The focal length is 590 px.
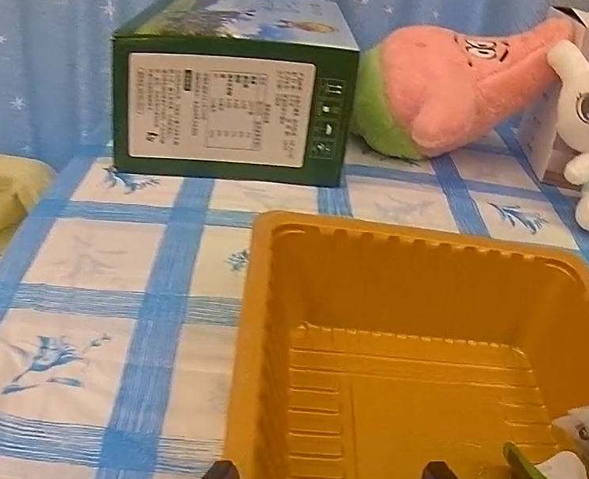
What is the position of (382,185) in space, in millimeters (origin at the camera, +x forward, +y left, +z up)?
(541, -80, 51)

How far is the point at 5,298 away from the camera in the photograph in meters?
0.358

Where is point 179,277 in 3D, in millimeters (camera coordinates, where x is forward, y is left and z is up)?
(396, 78, -25)

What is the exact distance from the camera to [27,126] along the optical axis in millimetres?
1044

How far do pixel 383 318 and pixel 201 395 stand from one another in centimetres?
12.4

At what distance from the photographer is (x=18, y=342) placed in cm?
32.6

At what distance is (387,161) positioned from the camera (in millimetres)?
585

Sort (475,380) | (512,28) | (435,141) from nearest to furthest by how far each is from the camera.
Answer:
(475,380) → (435,141) → (512,28)

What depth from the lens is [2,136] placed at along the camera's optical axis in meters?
1.063

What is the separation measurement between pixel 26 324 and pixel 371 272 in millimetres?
216

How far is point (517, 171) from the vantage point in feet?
1.995

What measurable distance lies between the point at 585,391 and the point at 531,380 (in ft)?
0.165

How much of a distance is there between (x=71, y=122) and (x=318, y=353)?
0.833 metres

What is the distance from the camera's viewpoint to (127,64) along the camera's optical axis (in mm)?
463

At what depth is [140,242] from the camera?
1.398 feet

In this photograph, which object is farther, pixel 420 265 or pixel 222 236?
pixel 222 236

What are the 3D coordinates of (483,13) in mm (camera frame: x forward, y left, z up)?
(783, -263, 334)

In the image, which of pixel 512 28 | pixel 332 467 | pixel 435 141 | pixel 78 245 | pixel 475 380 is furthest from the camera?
pixel 512 28

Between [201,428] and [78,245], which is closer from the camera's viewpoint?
[201,428]

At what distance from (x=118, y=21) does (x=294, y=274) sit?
0.707m

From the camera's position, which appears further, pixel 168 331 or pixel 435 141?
pixel 435 141

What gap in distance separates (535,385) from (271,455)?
0.192 meters

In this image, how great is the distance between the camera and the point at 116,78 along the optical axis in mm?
468
